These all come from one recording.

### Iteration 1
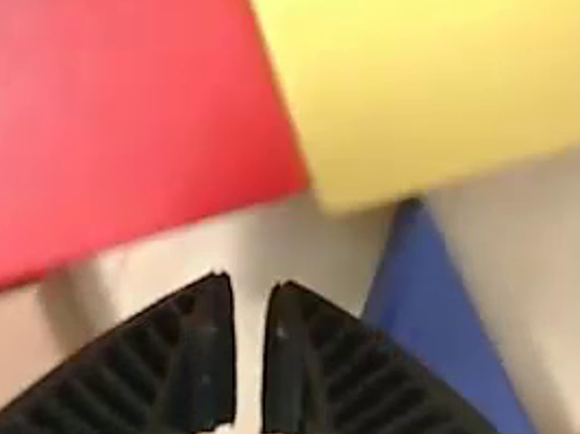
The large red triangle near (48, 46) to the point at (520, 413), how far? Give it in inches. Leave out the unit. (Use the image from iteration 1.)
3.0
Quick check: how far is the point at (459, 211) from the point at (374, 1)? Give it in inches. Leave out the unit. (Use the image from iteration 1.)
1.3

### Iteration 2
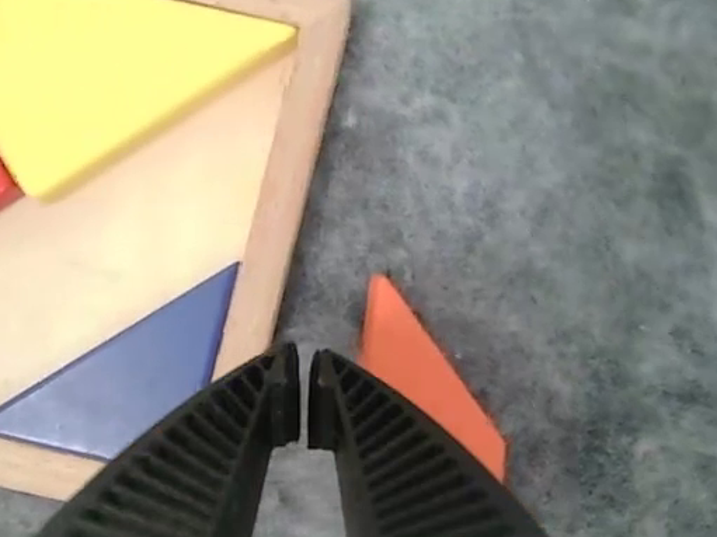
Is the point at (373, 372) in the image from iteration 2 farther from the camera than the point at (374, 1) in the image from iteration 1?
yes
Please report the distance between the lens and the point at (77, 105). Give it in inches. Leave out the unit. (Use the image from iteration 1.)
4.5
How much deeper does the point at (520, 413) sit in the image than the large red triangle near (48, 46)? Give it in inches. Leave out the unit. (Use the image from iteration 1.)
0.8
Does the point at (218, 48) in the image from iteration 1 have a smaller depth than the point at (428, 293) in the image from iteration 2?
yes
